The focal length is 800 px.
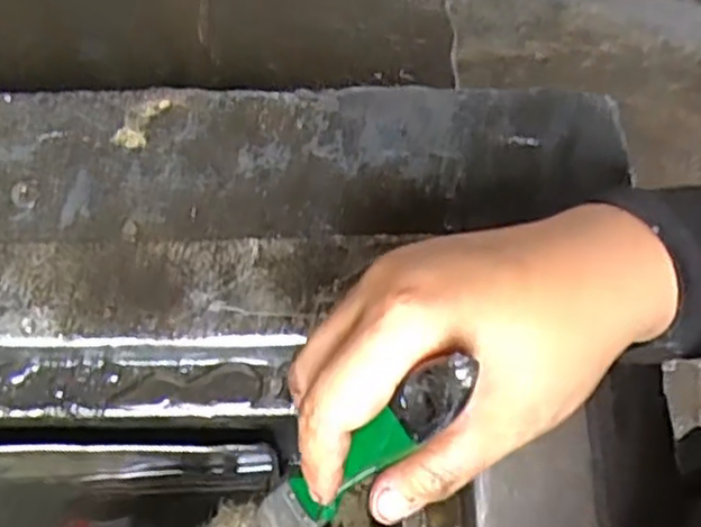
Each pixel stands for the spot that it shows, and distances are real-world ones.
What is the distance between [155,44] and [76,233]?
0.737 ft

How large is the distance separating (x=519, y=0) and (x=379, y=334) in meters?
1.38

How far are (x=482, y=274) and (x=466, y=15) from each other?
1.32 meters

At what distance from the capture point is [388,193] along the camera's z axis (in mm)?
375

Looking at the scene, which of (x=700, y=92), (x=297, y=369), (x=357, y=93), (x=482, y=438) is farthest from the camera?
(x=700, y=92)

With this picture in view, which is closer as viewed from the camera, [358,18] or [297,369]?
[297,369]

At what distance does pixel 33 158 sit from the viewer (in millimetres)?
379

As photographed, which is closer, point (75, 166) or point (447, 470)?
point (447, 470)

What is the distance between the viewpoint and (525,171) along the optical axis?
380 mm

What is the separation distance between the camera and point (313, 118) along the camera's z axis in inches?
15.23

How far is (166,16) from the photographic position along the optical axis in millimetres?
550

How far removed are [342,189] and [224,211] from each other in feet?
0.18

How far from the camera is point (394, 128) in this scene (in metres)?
0.38

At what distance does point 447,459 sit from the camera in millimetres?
252

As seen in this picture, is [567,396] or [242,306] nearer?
[567,396]

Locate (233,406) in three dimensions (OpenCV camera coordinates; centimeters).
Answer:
(-5.5, 6.7, 37.1)

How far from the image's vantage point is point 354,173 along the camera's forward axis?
0.38m

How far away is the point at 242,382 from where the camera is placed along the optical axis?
37.5 centimetres

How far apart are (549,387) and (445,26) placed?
377 millimetres

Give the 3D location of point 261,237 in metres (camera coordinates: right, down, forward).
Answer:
(-0.041, -0.012, 0.368)

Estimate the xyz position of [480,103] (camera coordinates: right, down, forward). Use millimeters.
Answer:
(61, -76, 388)

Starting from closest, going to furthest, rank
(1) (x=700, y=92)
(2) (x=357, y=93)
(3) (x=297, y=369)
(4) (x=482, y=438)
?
(4) (x=482, y=438) → (3) (x=297, y=369) → (2) (x=357, y=93) → (1) (x=700, y=92)

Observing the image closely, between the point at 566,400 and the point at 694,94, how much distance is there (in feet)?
4.42
